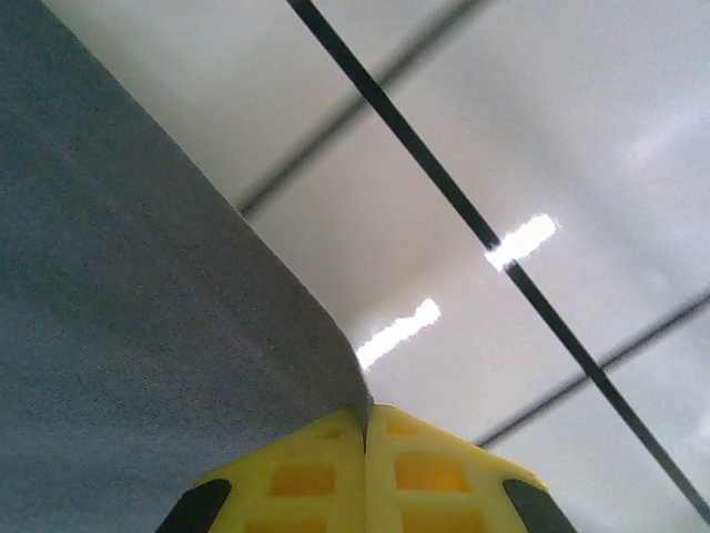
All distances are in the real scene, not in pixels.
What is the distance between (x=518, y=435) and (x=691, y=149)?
0.299 feet

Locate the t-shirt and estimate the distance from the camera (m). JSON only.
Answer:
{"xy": [123, 333], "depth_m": 0.091}

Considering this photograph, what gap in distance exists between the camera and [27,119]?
0.261ft

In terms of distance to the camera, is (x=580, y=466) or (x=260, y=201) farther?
(x=580, y=466)

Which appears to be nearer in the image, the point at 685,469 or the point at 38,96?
the point at 38,96

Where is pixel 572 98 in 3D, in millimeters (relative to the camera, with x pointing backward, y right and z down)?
(-100, 50, -40)

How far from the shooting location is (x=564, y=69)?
98 millimetres

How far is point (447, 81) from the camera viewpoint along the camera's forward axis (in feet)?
0.324

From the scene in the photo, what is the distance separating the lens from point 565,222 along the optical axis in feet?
0.364

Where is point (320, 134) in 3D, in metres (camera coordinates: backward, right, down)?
(-0.103, -0.008, -0.032)

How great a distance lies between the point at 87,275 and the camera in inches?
3.46

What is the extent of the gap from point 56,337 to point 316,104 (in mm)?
75

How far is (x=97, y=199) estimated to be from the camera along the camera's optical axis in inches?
3.29

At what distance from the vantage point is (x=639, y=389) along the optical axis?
0.425 feet

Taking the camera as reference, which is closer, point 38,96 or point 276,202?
point 38,96

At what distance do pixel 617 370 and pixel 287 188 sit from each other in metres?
0.107

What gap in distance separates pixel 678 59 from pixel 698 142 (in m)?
0.020

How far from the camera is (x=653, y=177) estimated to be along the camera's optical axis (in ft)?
0.351
